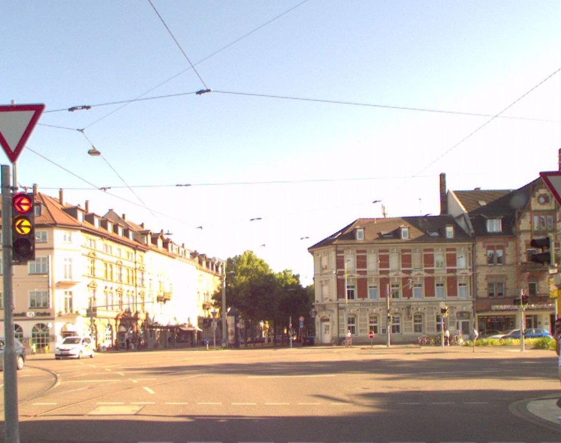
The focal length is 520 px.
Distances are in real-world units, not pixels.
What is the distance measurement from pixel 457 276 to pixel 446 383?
48.4 m

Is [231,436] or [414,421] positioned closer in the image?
[231,436]

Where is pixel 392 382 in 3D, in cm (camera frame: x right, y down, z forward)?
(310, 446, 1447)

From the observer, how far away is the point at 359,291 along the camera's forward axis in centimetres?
5884

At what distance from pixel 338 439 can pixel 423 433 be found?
4.41 feet

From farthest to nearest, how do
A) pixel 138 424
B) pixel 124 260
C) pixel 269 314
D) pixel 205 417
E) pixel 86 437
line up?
pixel 269 314
pixel 124 260
pixel 205 417
pixel 138 424
pixel 86 437

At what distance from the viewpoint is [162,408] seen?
9227mm

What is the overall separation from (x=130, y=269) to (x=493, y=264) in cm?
4528

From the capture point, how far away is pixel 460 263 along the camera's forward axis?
60992 millimetres

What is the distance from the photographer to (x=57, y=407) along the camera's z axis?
365 inches

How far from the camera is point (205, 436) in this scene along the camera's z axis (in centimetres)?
684

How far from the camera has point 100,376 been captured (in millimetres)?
16379

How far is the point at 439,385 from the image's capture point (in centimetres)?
1397

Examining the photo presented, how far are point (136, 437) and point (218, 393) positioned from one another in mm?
5154

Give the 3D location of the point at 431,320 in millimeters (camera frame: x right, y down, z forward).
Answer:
(16403, 10954, 59088)

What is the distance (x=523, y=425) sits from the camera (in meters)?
8.31

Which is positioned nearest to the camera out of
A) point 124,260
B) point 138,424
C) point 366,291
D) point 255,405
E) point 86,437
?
point 86,437

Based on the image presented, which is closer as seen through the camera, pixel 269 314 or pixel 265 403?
pixel 265 403

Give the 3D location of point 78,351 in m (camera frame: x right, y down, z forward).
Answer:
(-12.73, 7.84, 30.28)

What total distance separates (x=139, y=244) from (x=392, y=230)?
118 ft

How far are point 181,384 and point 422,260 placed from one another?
5039 centimetres

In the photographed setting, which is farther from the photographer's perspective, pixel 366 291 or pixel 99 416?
pixel 366 291

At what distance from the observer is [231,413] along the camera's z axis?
28.5ft
